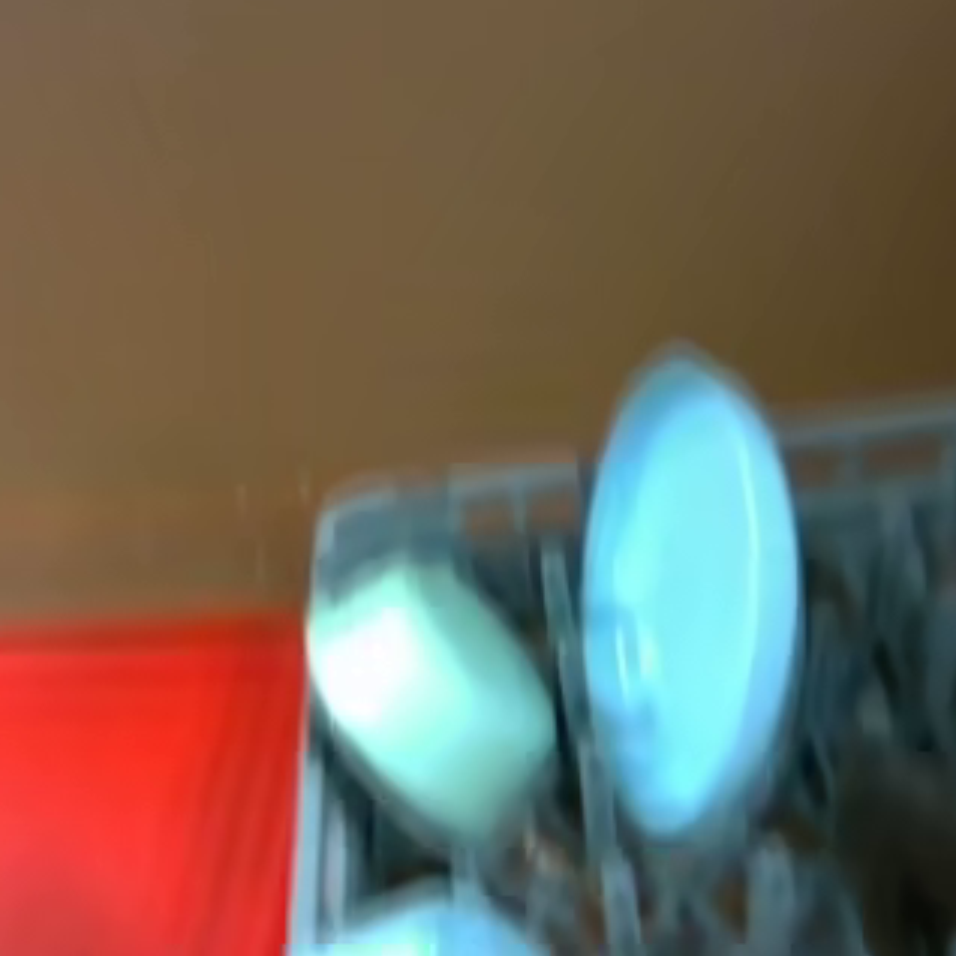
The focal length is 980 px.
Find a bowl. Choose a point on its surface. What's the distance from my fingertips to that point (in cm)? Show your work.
Where the fingertips would meet: pixel (371, 781), depth ≈ 9.5 cm
Bowl: pixel (428, 683), depth ≈ 37.3 cm
Forward = object depth − fingertip depth = 37.3 − 9.5 = 27.8 cm
Right of the fingertips ≈ 2.1 cm
Down from the fingertips ≈ 6.5 cm
Distance = √(forward² + right² + down²) = √(27.8² + 2.1² + 6.5²) = 28.6 cm
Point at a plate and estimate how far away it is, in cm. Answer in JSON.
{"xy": [689, 623], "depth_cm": 41.7}
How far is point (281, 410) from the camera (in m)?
0.65
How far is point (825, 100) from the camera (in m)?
0.51
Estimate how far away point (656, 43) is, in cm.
50.4
